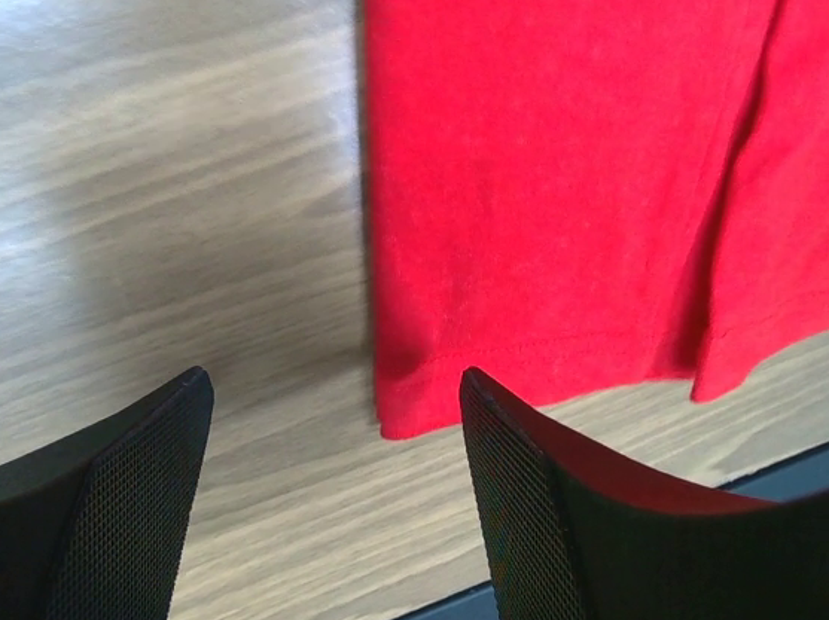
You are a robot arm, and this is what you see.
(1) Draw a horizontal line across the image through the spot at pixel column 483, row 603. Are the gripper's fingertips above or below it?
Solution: above
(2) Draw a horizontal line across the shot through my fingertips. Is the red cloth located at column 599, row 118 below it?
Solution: no
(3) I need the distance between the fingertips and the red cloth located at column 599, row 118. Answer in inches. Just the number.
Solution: 3.6
